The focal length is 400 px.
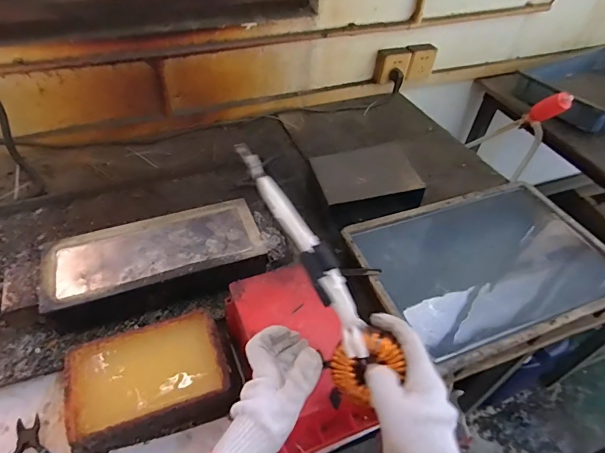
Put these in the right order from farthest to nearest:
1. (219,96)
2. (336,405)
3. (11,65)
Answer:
(219,96)
(11,65)
(336,405)

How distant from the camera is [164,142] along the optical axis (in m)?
1.012

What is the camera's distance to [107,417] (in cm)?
52.7

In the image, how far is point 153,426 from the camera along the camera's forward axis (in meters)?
0.510

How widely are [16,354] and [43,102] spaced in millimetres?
607

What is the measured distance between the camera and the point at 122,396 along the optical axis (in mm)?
541

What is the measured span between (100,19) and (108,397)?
0.758 m

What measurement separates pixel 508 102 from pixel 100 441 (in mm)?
1453

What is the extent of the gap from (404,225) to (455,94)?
86.0 cm

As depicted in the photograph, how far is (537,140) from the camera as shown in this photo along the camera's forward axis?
1196 mm

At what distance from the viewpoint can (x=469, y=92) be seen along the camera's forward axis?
1.442 metres

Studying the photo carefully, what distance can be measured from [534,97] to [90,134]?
1.289 m

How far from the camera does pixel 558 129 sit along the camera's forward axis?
1.194 meters

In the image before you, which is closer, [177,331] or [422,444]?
[422,444]

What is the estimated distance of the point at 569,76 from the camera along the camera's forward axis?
140.5 centimetres

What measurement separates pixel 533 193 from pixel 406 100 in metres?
0.530

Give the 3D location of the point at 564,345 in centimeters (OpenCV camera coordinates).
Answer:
(78.8, 36.0, 125.6)

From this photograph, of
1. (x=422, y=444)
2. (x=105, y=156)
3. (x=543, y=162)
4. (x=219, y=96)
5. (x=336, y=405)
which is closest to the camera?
(x=422, y=444)

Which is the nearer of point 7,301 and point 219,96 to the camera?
point 7,301

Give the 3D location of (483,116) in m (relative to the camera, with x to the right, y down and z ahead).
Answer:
(0.638, -0.391, 1.465)

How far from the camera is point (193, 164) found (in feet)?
3.104

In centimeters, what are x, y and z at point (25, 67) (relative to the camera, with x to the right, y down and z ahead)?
(-59.5, -34.3, 84.1)

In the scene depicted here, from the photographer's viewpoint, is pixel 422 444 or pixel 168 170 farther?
pixel 168 170
